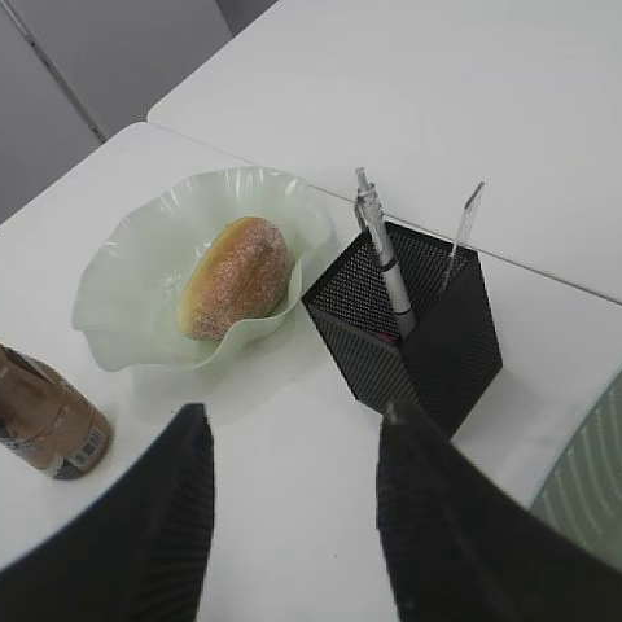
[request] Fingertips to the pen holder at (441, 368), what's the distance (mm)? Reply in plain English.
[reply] Measured from the fingertips, the pen holder is 241 mm away.
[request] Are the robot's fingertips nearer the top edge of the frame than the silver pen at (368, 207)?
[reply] No.
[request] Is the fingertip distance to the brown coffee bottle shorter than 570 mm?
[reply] yes
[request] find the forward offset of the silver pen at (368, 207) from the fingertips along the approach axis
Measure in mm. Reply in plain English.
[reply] Depth-wise, along the approach, the silver pen at (368, 207) lies in front of the fingers by 247 mm.
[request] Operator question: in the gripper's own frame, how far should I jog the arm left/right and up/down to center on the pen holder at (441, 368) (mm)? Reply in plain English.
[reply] To center the pen holder at (441, 368) on the tool axis, the gripper moves 85 mm right and 112 mm down.
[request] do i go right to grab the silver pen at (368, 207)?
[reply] yes
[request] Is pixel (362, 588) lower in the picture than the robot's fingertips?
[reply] Yes.
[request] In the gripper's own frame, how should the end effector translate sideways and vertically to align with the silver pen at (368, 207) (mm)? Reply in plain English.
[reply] The alignment correction needed for the silver pen at (368, 207) in the end effector's frame is 48 mm right and 36 mm down.
